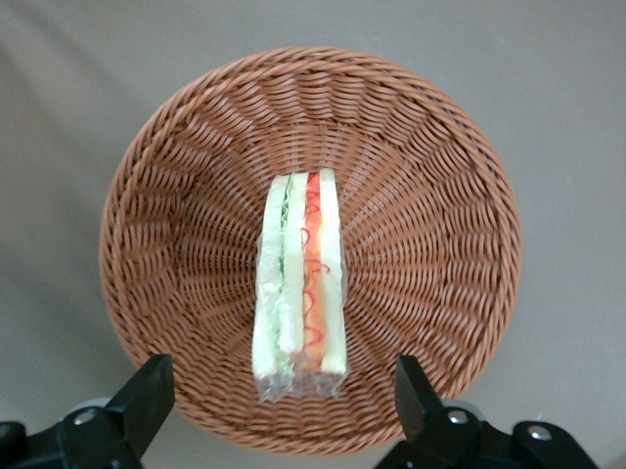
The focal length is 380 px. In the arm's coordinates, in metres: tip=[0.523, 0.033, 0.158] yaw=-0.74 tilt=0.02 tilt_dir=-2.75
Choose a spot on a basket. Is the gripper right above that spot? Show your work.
Basket: pixel (429, 214)
Going straight down, the gripper lands at: (292, 328)
Offset right in the image ≈ 0.103 m
Offset up in the image ≈ 0.046 m
Image right, in the arm's axes = (cos(yaw), sin(yaw)) = (cos(-0.74), sin(-0.74)) = (0.738, -0.674)
Image up, in the arm's axes = (-sin(yaw), cos(yaw)) = (0.674, 0.738)
Move = offset right × image right + offset up × image up = 0.103 × (0.738, -0.674) + 0.046 × (0.674, 0.738) = (0.107, -0.035) m
Target = tip + move = (0.523, 0.033) + (0.107, -0.035) = (0.630, -0.002) m
Distance to move = √(0.107² + (-0.035)²) = 0.113 m
Lined up (within 0.02 m)? 0.113 ≥ 0.02, so no
